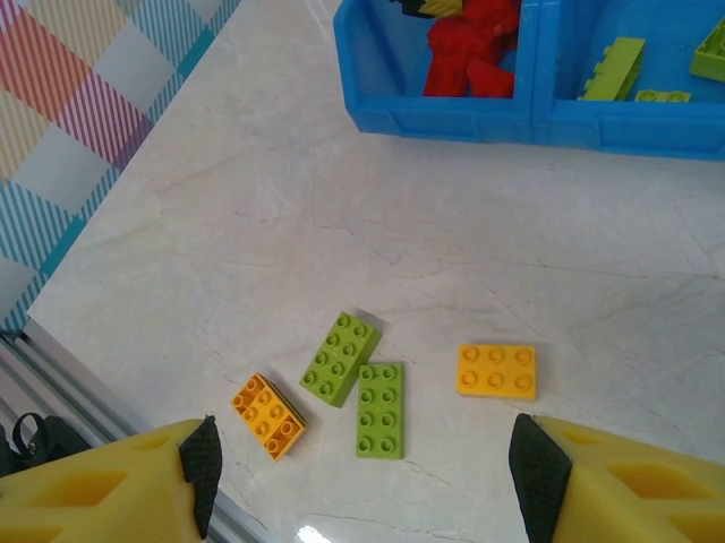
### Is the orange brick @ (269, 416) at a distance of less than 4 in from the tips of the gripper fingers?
nope

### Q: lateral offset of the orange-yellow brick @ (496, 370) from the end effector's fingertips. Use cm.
right by 8.5 cm

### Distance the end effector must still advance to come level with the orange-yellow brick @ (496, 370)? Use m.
0.155 m

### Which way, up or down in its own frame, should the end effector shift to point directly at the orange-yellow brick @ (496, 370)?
down

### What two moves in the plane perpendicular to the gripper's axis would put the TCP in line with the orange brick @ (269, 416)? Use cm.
left by 6.7 cm, then down by 16.5 cm

